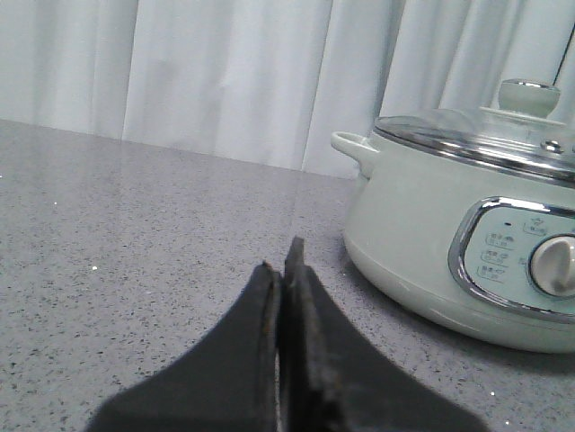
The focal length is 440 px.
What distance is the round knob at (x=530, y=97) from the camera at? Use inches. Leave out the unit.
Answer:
14.2
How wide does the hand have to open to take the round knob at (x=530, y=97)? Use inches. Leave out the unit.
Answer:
1.0
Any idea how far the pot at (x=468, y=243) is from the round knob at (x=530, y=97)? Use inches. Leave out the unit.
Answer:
5.9
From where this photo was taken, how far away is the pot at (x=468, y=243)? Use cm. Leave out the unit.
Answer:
29.4
